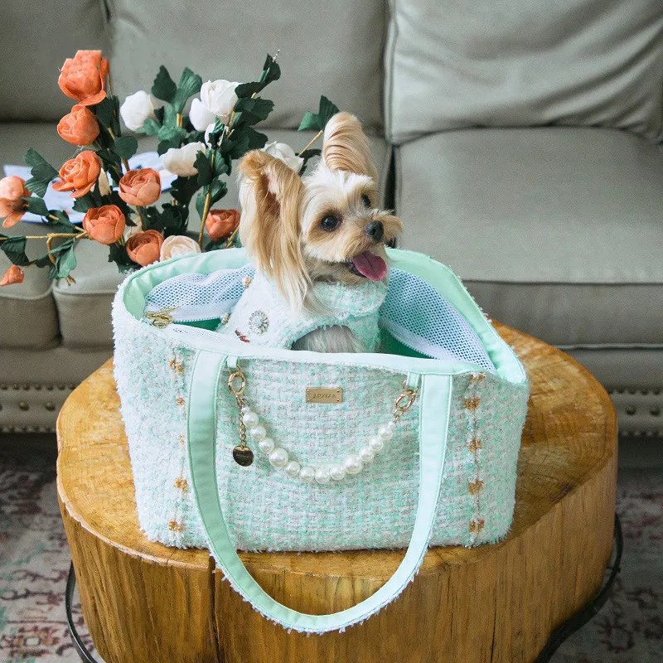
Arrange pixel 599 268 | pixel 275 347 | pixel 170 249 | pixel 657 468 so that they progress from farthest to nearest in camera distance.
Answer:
pixel 657 468 → pixel 599 268 → pixel 170 249 → pixel 275 347

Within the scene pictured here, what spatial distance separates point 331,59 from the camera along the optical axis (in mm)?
1984

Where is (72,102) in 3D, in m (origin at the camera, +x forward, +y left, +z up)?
(2.12, 0.70, 0.62)

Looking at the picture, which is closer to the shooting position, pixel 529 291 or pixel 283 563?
pixel 283 563

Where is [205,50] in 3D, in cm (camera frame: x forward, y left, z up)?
(197, 32, 71)

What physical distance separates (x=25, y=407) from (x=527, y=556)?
1131mm

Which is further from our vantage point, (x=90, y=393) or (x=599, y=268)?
(x=599, y=268)

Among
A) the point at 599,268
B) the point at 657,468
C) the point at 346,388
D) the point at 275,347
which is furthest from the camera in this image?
the point at 657,468

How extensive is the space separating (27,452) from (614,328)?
128cm

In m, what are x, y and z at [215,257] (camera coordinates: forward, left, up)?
(1.11, 0.17, 0.11)

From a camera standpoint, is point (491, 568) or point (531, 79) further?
point (531, 79)

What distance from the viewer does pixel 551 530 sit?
0.93 metres

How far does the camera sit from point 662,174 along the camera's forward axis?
1.78 meters

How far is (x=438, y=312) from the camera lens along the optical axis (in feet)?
3.40

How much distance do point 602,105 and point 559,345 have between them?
80 centimetres

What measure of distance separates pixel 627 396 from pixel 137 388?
1.07 meters

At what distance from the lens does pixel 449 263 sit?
4.75ft

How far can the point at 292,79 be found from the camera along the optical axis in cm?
199

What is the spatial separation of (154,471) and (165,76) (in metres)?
0.56

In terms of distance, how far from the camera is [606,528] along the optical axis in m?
1.06

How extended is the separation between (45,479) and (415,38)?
1.38m

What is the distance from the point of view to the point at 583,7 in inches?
75.3

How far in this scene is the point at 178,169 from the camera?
1.11 meters
